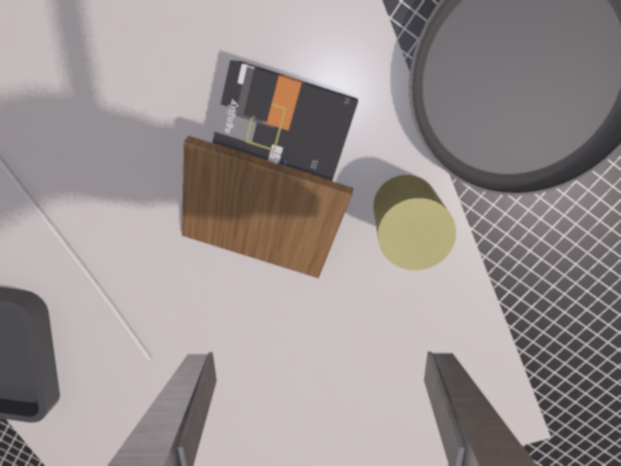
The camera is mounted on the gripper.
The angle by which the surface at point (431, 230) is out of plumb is 90 deg.
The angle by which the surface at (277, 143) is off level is 0 deg.
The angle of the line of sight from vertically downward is 21 deg.
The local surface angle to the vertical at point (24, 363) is 90 deg.
